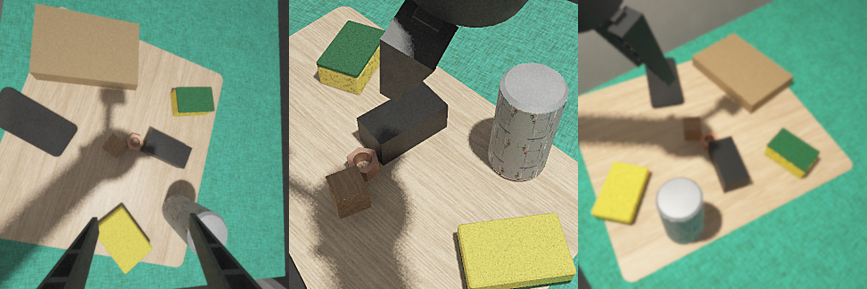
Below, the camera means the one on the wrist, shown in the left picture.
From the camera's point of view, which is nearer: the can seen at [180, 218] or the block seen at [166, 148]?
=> The can
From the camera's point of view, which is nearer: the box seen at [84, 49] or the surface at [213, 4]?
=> The box seen at [84, 49]
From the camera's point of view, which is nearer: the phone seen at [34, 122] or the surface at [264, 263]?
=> The phone seen at [34, 122]
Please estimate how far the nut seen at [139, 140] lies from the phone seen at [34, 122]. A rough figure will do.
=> 0.20 m
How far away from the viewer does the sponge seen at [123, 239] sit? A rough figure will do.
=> 0.29 m
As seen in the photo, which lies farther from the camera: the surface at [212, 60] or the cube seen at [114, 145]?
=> The surface at [212, 60]
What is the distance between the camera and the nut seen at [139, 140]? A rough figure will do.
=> 0.33 m
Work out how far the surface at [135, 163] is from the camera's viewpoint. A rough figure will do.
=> 0.34 m
